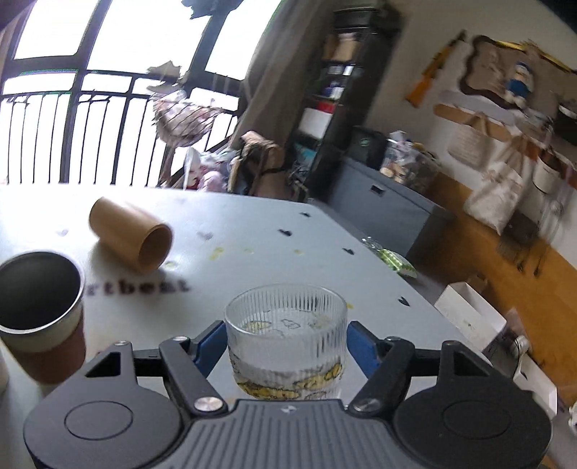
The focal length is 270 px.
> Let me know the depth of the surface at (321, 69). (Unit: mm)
1515
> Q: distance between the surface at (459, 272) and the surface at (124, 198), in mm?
1559
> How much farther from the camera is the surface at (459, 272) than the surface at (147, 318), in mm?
1049
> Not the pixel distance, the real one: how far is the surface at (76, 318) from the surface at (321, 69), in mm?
1999
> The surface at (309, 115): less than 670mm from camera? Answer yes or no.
No
